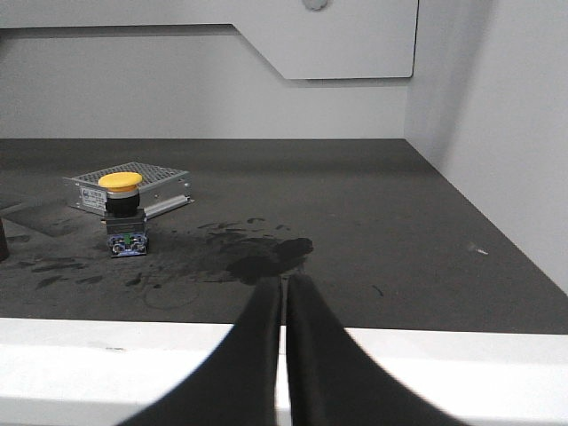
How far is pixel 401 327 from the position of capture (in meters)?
0.31

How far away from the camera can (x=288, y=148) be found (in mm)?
896

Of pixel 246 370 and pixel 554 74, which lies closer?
pixel 246 370

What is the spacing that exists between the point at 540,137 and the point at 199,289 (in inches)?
12.93

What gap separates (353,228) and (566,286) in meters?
0.20

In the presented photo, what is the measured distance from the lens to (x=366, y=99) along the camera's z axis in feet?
3.15

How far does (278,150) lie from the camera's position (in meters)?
0.88

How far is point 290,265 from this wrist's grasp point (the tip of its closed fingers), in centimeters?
28.5

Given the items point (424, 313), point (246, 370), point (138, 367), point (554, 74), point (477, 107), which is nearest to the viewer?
point (246, 370)

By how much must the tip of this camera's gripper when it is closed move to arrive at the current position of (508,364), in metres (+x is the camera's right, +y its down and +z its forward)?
(0.123, 0.060, 0.121)

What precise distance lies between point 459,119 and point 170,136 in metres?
0.65

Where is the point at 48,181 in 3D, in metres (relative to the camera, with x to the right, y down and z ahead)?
(-0.364, -0.027, 0.685)

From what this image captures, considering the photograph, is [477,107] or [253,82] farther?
[253,82]

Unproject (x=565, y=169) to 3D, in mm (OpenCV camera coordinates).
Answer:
(228, -24, 357)

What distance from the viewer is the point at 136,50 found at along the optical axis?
3.113 ft

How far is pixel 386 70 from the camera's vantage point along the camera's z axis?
0.91 meters

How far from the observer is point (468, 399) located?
219 mm

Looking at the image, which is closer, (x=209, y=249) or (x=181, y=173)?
(x=209, y=249)

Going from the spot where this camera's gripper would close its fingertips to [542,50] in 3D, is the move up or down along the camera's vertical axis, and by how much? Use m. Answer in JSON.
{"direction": "up", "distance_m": 0.163}

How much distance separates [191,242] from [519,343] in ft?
1.01

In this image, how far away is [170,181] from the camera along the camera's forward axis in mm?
546

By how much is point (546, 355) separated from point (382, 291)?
128 mm

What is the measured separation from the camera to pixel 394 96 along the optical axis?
95.5cm

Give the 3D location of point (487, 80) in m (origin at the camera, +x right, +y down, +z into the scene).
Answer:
(0.238, -0.138, 0.515)

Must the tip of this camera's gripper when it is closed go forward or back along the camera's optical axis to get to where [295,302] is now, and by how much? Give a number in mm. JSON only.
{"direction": "back", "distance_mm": 21}

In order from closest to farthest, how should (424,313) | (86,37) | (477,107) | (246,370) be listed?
1. (246,370)
2. (424,313)
3. (477,107)
4. (86,37)

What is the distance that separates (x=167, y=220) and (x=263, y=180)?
196 millimetres
